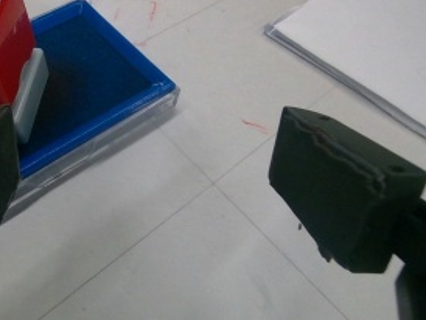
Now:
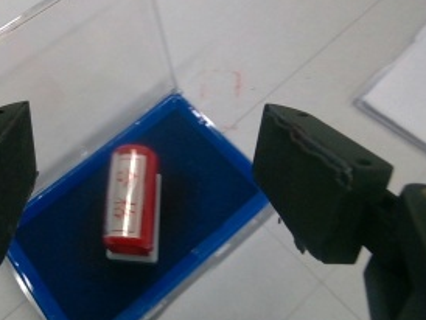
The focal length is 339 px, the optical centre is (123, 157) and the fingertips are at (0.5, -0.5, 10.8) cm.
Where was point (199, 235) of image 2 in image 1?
[80, 119]
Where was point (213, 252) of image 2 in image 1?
[93, 137]
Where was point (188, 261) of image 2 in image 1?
[62, 141]
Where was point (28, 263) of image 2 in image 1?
out of view
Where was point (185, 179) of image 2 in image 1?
[76, 71]
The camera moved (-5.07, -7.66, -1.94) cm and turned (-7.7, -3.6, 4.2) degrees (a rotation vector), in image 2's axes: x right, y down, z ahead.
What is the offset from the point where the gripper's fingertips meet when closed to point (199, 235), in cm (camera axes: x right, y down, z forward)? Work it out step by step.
Same point in image 1: (80, 119)
Lens distortion: small
Without the rotation = (80, 119) rotated by (7.7, 3.6, -4.2) degrees = (96, 75)
Parallax in y = 75 - 235 = -160 px
Pixels from centre = 75 - 157 = -82 px
Depth = (focal length · move down - pixels from centre · move ahead) / parallax = (339 · (-7.66) - (-82) · (-1.94)) / (-160) = (-2596.74 - 159.08) / (-160) = -2755.82 / (-160) = 17.2 cm
Right of the camera = (x - centre x) · depth / focal length = (199 - 123) · 17.2 / 339 = 3.9 cm
Down from the camera = (y - centre y) · depth / focal length = (235 - 157) · 17.2 / 339 = 4.0 cm
Offset = (right, down, depth) - fingertips = (3.9, 4.0, 17.2) - (0.5, -0.5, 10.8) = (3.4, 4.5, 6.4) cm
Between the fingers? no
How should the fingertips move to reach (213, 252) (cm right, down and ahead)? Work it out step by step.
Same point in image 1: (93, 137)
Lens distortion: small
Without the rotation = (93, 137) rotated by (7.7, 3.6, -4.2) degrees = (111, 92)
Parallax in y = 92 - 252 = -160 px
Pixels from centre = 92 - 157 = -65 px
Depth = (focal length · move down - pixels from centre · move ahead) / parallax = (339 · (-7.66) - (-65) · (-1.94)) / (-160) = (-2596.74 - 126.1) / (-160) = -2722.84 / (-160) = 17.0 cm
Right of the camera = (x - centre x) · depth / focal length = (213 - 123) · 17.0 / 339 = 4.5 cm
Down from the camera = (y - centre y) · depth / focal length = (252 - 157) · 17.0 / 339 = 4.8 cm
Offset = (right, down, depth) - fingertips = (4.5, 4.8, 17.0) - (0.5, -0.5, 10.8) = (4.0, 5.3, 6.2) cm
Between the fingers? no
